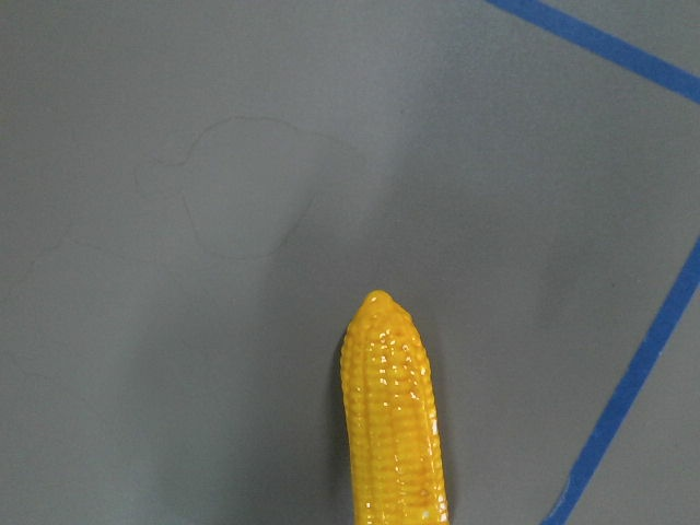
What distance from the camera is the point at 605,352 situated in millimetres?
229

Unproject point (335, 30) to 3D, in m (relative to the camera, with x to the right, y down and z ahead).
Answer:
(-0.007, -0.103, 0.225)

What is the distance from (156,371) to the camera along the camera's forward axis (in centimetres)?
24.1

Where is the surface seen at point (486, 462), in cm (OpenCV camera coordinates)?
(6.3, 9.4, 23.6)

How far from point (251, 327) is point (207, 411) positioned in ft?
0.153

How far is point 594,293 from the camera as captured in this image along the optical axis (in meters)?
0.228

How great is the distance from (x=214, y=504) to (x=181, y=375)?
6.6 cm

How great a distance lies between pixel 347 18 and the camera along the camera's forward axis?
22.5 cm

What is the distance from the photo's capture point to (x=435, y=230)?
229mm

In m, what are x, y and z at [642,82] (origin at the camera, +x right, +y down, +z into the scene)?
(0.128, -0.078, 0.220)

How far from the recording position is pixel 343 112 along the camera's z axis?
0.228 metres

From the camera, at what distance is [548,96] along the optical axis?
0.223 metres

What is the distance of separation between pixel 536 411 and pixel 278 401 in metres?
0.120

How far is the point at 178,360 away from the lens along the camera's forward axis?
0.240 metres

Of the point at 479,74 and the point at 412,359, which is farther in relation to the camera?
the point at 479,74

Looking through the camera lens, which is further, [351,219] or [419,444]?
[351,219]

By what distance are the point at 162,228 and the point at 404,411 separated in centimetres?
13.7

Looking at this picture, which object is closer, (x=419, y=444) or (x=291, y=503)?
(x=419, y=444)

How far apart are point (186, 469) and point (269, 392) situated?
57 millimetres

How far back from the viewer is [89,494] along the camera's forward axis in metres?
0.248

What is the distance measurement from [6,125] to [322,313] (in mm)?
173
